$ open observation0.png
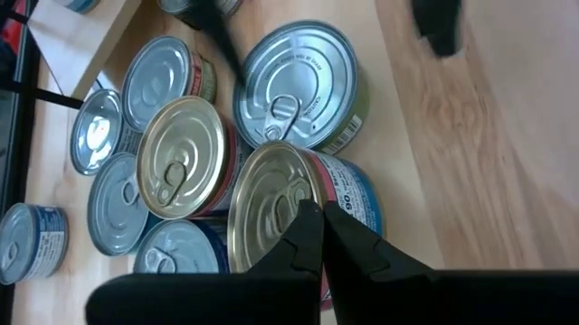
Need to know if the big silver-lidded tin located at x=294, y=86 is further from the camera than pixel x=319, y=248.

yes

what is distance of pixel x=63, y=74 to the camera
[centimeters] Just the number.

30.5

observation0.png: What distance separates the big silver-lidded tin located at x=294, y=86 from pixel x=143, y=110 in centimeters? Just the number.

14.9

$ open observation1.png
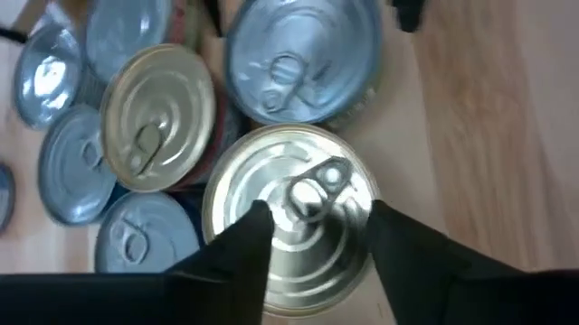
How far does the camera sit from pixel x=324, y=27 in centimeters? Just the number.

14.5

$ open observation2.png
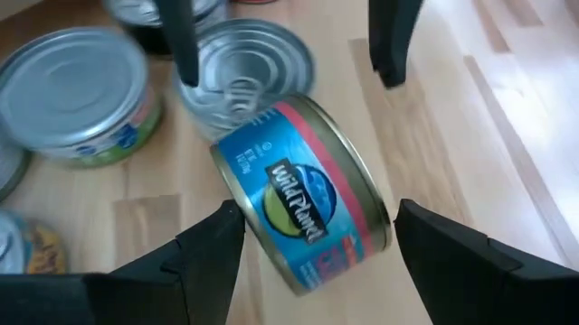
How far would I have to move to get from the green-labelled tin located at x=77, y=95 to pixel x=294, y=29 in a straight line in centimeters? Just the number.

16.0

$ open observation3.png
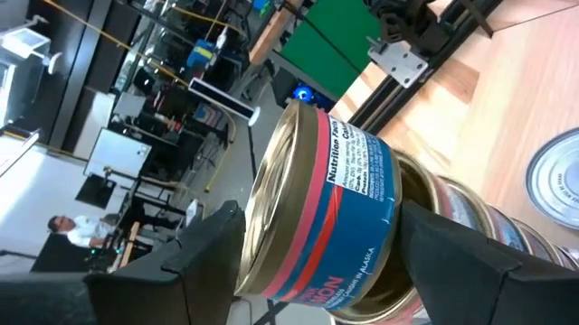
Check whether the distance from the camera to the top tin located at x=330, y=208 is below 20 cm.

yes

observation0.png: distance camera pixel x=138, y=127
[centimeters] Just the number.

25.1

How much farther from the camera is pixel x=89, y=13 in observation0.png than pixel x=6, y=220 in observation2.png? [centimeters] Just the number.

15.8

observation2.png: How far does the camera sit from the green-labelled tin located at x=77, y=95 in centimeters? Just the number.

16.9

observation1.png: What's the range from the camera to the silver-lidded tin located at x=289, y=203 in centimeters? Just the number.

13.0

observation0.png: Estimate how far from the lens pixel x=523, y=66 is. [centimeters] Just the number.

15.1

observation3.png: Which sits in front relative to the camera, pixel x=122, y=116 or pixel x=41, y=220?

pixel x=41, y=220

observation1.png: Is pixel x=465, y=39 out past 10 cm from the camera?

yes

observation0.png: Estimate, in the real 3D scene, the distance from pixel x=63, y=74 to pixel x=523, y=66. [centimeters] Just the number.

39.6

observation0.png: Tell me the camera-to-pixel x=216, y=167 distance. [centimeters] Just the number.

18.6

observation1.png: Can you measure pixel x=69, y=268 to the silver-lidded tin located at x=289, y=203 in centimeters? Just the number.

23.6

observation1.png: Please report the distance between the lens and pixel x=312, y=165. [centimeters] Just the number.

13.0

